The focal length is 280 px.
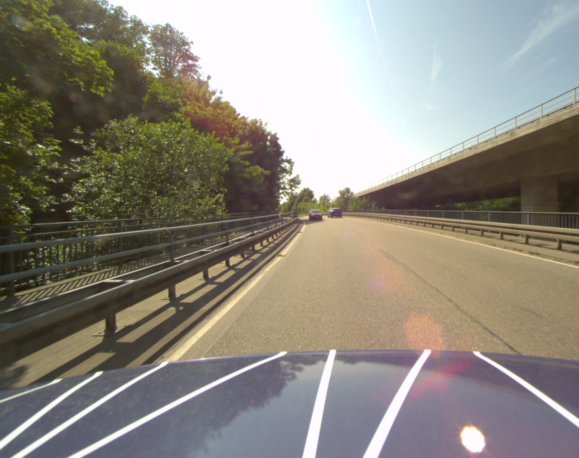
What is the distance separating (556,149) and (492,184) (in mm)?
9068

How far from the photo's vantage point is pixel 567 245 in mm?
6208

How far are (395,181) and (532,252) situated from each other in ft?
131

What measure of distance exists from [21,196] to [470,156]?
29.8 m

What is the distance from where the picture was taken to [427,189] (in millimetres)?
42161

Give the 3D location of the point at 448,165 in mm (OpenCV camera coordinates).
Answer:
(17948, -7042, 28525)

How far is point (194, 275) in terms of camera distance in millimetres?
5464

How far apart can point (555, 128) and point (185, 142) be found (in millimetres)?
22948

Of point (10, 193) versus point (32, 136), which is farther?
point (32, 136)

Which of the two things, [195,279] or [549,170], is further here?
[549,170]

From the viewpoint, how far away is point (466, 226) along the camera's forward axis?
1139cm

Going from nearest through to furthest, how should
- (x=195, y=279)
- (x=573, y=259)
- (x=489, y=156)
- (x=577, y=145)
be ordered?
(x=195, y=279) < (x=573, y=259) < (x=577, y=145) < (x=489, y=156)

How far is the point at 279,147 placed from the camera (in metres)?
43.7

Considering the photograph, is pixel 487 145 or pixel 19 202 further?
pixel 487 145

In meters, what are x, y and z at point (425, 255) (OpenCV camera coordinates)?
(4.53, 0.89, 8.72)

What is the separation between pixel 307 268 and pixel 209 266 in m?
3.01

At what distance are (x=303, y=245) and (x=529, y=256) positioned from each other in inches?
336

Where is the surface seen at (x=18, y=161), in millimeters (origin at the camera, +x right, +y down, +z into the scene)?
(-4133, -1072, 5047)

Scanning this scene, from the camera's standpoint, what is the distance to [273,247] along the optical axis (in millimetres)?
12289

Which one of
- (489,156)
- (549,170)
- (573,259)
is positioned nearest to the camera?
(573,259)

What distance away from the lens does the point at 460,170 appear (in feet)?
104

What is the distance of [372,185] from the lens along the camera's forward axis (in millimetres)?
58594

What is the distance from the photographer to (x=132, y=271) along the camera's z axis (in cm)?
817
